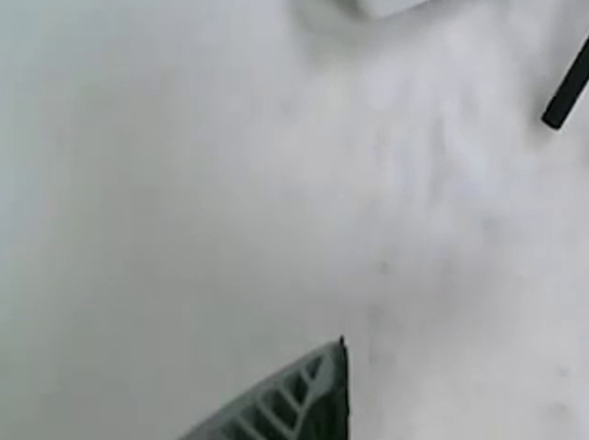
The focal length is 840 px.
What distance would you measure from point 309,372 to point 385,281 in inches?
2.55

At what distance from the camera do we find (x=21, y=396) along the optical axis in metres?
0.206

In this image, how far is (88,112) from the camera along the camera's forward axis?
0.680 feet

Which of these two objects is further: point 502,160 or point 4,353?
point 4,353

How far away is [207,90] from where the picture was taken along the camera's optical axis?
19.8 centimetres

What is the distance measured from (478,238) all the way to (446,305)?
0.016 metres

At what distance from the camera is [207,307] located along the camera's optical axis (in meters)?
0.193

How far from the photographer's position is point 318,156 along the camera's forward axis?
18.8 centimetres

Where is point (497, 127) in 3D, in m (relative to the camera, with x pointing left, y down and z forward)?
(-0.043, -0.020, 0.177)

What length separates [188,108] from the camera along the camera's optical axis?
19.9 cm

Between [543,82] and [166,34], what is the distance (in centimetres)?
8.9

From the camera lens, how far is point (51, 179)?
0.685 ft

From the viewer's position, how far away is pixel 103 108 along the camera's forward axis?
206 mm

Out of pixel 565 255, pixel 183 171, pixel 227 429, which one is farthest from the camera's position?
pixel 183 171

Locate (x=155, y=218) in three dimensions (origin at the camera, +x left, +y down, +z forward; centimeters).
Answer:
(3.2, 0.0, 19.9)

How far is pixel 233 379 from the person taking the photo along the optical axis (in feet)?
0.623

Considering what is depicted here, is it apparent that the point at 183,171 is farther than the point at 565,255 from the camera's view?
Yes

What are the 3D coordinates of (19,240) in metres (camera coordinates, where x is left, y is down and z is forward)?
(0.065, 0.005, 0.210)

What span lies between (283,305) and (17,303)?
66 millimetres

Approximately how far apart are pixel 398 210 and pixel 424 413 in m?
0.043

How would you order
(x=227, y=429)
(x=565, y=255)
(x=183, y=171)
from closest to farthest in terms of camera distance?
(x=227, y=429) < (x=565, y=255) < (x=183, y=171)

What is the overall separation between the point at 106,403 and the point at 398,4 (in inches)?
4.39

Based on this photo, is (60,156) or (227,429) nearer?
(227,429)
